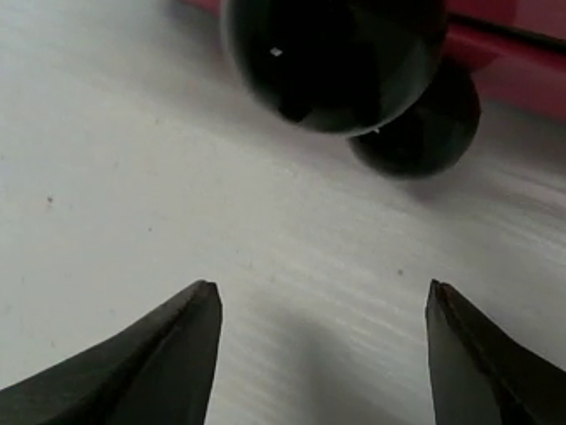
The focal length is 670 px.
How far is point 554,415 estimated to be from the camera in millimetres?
74

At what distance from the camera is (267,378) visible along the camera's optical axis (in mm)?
193

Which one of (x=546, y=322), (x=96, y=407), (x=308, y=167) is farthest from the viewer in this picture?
(x=308, y=167)

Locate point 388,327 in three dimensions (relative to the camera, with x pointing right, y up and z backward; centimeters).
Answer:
(2.9, -3.2, -18.1)

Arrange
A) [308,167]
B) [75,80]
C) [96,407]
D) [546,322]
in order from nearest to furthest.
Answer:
[96,407] → [546,322] → [308,167] → [75,80]

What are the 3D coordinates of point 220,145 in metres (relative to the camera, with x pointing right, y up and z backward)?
(-0.018, 0.020, -0.203)

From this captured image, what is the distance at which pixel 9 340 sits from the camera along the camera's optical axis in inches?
8.98

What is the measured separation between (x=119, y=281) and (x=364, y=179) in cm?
8.4

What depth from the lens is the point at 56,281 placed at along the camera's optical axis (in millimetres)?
222

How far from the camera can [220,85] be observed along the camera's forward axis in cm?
20.4

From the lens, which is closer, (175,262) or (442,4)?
(442,4)

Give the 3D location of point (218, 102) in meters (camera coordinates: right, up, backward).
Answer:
(-0.019, 0.033, -0.204)

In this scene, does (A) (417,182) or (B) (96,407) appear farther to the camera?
(A) (417,182)

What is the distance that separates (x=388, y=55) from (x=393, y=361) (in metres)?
0.11

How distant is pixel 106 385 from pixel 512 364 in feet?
0.19

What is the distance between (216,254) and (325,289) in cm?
3.6

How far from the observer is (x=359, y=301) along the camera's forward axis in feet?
0.60

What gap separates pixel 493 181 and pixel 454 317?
66 mm

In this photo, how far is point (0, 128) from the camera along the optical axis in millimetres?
234

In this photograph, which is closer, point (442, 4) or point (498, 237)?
point (442, 4)

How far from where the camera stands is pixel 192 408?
125mm

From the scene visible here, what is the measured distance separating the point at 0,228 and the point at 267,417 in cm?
11.1

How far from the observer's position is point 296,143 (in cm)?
19.4
